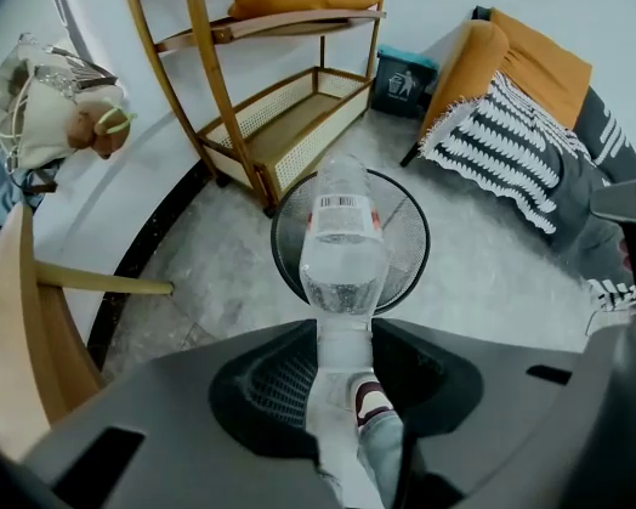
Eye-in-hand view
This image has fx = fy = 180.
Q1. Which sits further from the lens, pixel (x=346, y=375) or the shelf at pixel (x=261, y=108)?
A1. The shelf at pixel (x=261, y=108).

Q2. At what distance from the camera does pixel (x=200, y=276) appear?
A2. Approx. 504 mm.

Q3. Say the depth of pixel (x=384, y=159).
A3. Approx. 627 mm.

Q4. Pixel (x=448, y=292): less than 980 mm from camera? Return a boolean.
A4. True

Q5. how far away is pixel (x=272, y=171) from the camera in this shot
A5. Approx. 410 mm.

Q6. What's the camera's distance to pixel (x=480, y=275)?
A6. Approx. 479 mm.

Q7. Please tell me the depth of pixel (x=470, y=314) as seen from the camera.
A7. Approx. 445 mm.

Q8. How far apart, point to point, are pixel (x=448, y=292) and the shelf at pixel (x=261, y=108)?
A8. Approx. 900 mm.

